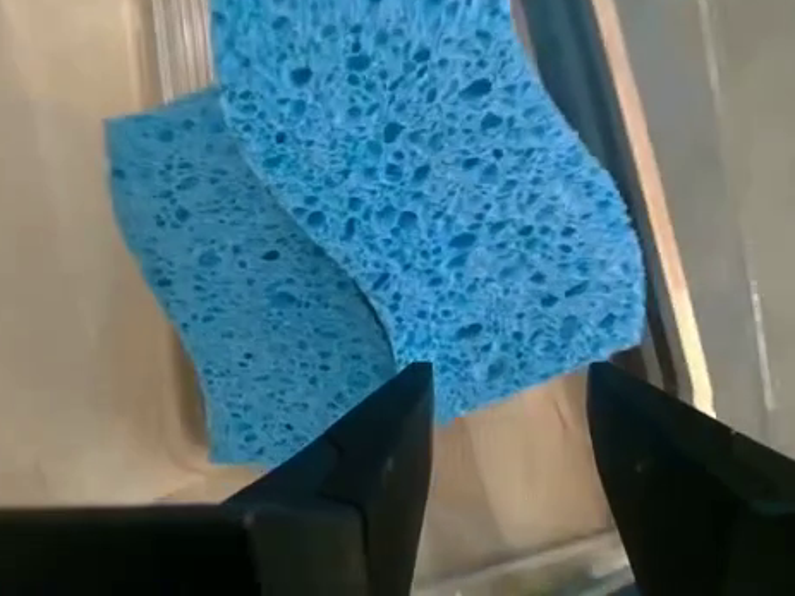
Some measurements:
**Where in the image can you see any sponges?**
(x=423, y=203)

